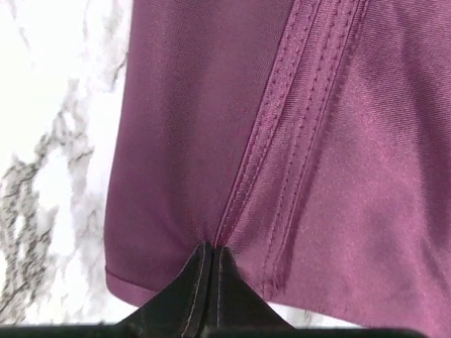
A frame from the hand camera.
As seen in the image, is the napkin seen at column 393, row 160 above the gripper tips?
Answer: Yes
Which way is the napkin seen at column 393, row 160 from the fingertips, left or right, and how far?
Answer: Right 70 mm
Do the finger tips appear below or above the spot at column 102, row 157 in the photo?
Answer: Below
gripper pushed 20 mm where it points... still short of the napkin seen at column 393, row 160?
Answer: Yes
